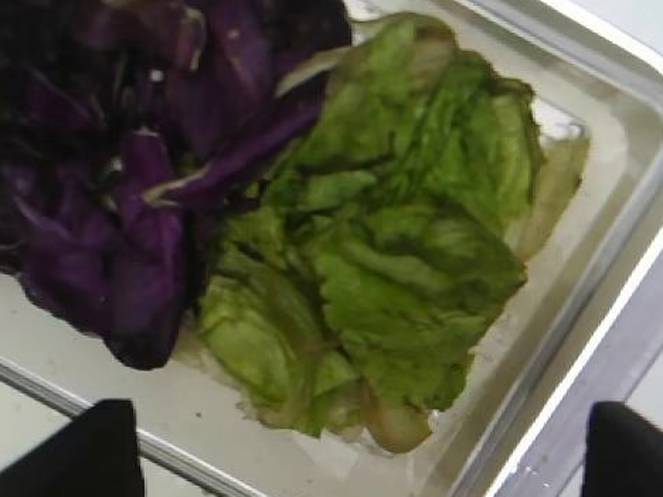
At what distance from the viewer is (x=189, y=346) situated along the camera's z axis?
217 mm

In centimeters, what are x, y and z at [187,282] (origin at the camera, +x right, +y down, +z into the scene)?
(-4.1, 1.0, 19.9)

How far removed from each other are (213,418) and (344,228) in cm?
9.3

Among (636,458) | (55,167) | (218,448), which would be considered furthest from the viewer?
(218,448)

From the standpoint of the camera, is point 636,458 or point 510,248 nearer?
point 636,458

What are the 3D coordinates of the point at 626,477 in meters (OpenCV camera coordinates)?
(0.043, 0.033, 0.099)

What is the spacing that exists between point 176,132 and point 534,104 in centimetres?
9.7

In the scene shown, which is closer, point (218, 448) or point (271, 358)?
point (271, 358)

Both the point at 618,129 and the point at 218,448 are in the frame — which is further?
the point at 218,448

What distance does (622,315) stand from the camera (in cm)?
20.5

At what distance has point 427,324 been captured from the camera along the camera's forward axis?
17.3 centimetres

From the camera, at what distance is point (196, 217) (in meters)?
0.194

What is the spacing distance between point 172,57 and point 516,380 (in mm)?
134

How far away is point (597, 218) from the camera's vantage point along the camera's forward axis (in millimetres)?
194

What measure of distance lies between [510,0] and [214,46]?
2.96 inches

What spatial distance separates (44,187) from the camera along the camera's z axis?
0.626ft

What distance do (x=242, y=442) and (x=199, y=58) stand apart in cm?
12.0

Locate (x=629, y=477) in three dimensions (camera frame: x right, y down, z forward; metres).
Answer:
(0.043, 0.033, 0.098)

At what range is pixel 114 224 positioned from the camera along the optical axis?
7.81 inches

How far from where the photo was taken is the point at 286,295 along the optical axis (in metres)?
0.189

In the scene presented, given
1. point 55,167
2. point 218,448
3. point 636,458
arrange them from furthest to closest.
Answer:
point 218,448, point 55,167, point 636,458

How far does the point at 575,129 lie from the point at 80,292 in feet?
0.474

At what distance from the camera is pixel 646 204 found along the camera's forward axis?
0.614 ft
